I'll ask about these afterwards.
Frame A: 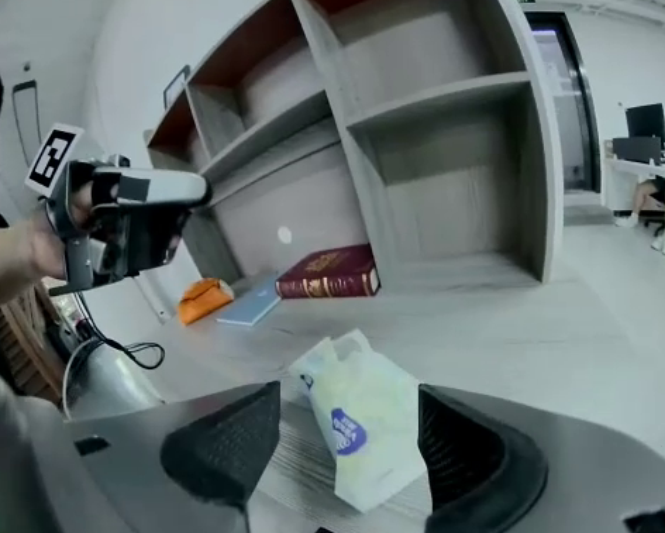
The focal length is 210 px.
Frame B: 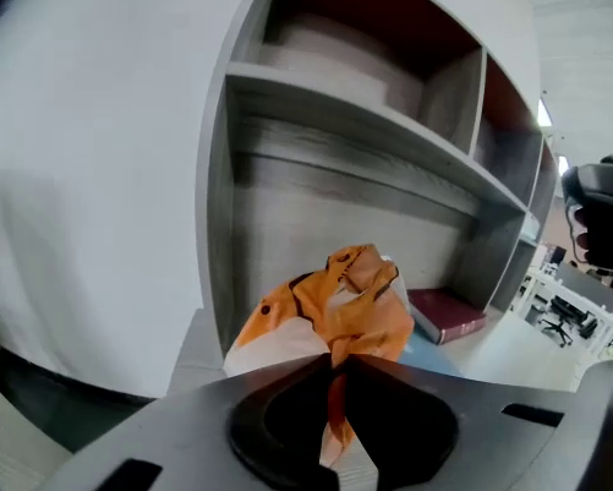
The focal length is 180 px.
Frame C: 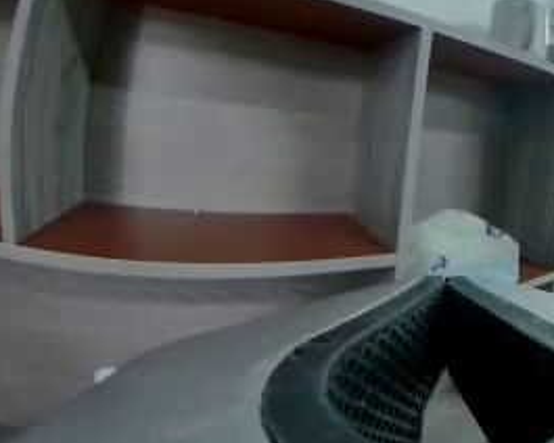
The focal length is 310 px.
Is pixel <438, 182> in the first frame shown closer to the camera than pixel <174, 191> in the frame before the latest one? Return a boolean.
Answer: false
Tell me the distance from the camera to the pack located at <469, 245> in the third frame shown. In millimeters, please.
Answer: 308
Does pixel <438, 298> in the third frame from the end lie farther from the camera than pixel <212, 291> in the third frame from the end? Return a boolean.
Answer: false
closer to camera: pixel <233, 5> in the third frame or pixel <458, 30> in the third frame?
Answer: pixel <458, 30> in the third frame
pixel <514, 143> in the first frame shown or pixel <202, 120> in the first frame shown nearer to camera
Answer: pixel <514, 143> in the first frame shown
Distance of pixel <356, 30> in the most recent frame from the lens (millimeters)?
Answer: 262
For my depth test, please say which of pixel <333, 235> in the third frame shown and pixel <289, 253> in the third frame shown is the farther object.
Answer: pixel <333, 235> in the third frame shown
